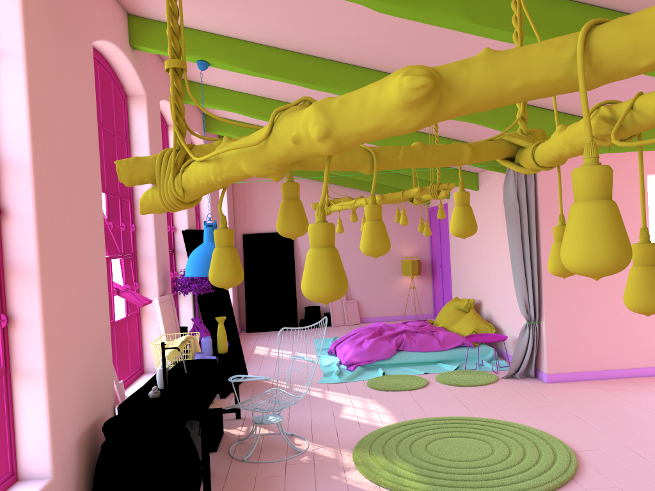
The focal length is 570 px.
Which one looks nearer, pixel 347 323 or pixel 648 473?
pixel 648 473

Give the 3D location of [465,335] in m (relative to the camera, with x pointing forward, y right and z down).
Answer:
(8.87, 2.16, 1.31)

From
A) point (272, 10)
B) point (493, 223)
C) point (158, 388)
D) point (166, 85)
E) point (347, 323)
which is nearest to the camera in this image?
point (272, 10)

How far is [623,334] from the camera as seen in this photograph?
284 inches

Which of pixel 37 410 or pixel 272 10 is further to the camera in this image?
pixel 272 10

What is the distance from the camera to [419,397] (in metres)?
6.83

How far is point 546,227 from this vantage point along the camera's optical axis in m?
7.14

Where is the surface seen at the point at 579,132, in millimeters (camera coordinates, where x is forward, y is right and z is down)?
(1434, 636, -304)

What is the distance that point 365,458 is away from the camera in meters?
4.90

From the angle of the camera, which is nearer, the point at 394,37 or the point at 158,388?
the point at 394,37

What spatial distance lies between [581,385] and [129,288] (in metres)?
5.40

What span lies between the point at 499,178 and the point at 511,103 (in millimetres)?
7909

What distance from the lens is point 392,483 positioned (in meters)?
4.41

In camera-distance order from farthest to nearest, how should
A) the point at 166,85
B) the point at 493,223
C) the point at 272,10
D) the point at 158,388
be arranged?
1. the point at 493,223
2. the point at 166,85
3. the point at 158,388
4. the point at 272,10

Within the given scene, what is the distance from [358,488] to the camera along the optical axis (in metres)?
4.46

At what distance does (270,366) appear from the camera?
29.6ft

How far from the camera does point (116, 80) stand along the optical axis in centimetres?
541

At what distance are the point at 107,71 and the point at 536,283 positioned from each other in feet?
17.9

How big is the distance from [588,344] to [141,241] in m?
5.54

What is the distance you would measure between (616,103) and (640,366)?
23.0 ft

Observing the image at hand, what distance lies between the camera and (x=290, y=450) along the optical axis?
5.35m

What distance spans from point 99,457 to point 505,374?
18.4 ft

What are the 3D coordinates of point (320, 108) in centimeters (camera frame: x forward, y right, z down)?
(107, -1, -27)
